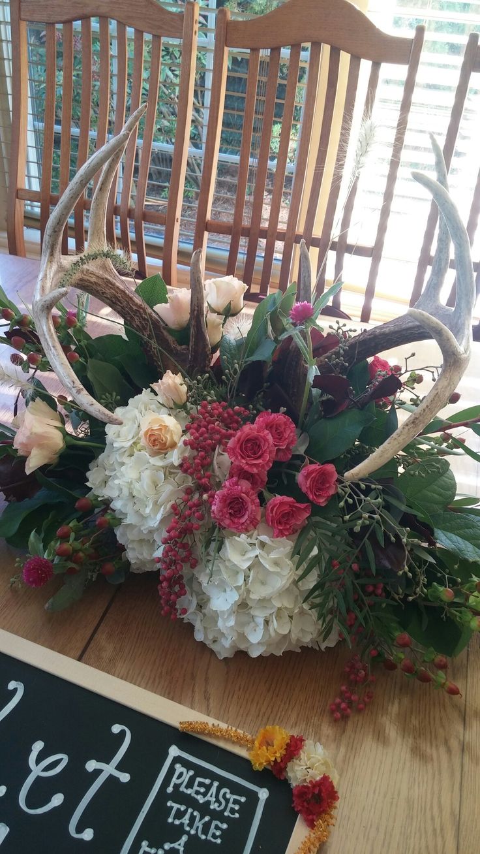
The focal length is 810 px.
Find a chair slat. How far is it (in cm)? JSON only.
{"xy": [391, 172], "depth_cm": 145.3}
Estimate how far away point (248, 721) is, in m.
0.704
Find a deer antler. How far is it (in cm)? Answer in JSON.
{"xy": [436, 319], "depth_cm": 62.3}
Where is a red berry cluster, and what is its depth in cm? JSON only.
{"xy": [194, 496], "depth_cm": 72.1}
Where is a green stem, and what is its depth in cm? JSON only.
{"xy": [306, 379], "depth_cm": 75.7}
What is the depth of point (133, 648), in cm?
75.7
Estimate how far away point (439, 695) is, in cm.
75.0
